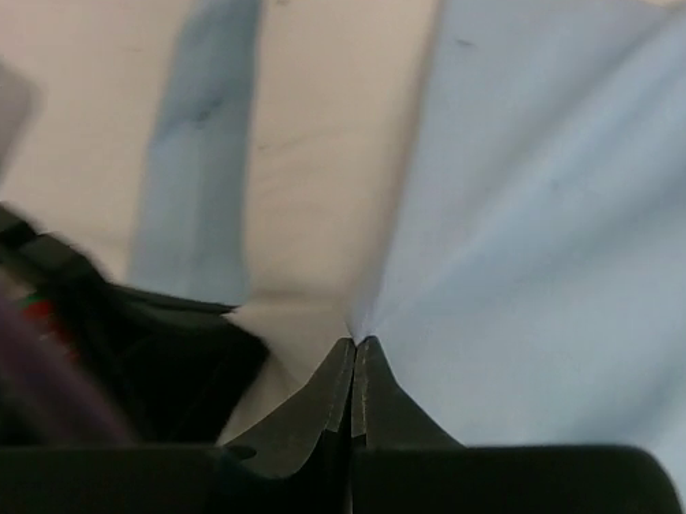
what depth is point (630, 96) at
approx. 28 centimetres

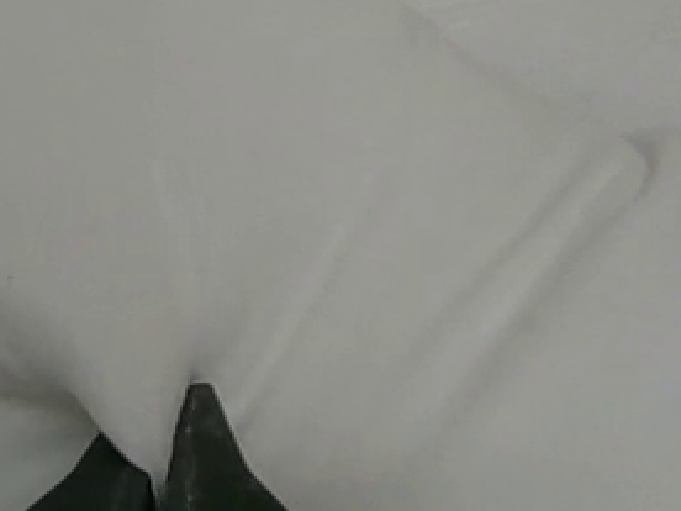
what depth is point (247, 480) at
approx. 10 centimetres

